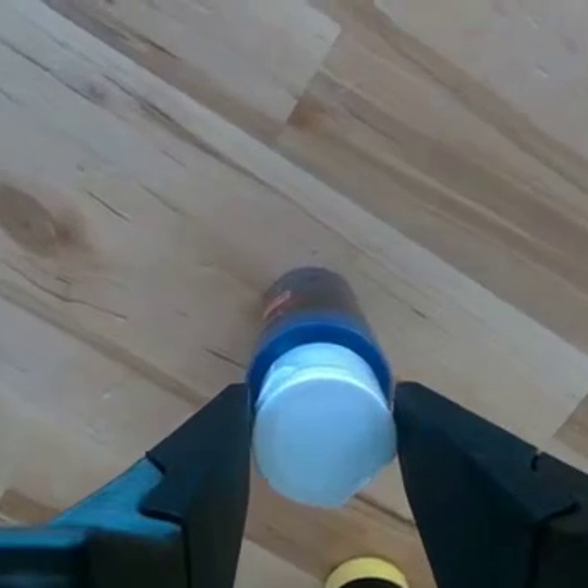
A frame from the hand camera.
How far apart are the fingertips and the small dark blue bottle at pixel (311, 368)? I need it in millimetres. The fingertips are 11 millimetres from the small dark blue bottle at pixel (311, 368).
